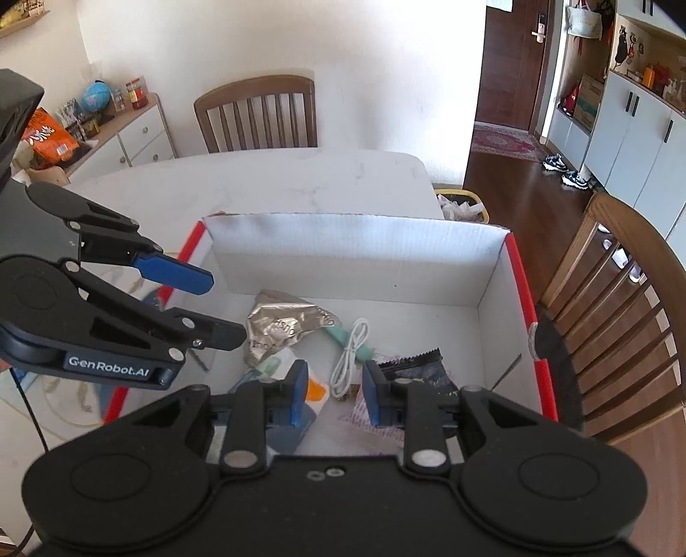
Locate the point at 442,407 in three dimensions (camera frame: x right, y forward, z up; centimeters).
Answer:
(3.1, 8.5, -3.4)

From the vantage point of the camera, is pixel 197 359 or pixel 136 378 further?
pixel 197 359

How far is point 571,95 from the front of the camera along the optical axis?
1610 mm

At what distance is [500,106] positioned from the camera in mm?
2218

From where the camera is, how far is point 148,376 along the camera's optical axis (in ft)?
0.354

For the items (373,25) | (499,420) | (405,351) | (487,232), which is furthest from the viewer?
(373,25)

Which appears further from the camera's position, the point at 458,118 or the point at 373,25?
the point at 458,118

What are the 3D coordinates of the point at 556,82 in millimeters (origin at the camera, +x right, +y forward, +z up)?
(1836, 1724, 1749)

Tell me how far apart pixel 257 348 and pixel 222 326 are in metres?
0.086

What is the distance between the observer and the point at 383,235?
0.865 feet

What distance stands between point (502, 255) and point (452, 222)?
0.053 m

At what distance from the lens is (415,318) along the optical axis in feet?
1.035

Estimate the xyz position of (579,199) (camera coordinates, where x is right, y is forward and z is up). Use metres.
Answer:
(1.750, 1.720, 0.670)

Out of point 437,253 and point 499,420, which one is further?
point 437,253

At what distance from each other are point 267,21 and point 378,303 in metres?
1.105

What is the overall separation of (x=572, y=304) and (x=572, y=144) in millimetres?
2138

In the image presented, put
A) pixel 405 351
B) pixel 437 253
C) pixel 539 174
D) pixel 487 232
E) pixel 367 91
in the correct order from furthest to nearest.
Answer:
pixel 539 174
pixel 367 91
pixel 405 351
pixel 437 253
pixel 487 232

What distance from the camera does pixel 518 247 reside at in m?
1.464

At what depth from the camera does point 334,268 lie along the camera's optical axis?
302mm

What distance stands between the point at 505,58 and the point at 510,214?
62.37 inches

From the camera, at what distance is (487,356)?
27.1cm

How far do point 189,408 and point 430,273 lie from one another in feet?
0.833

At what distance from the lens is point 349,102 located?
1050 millimetres
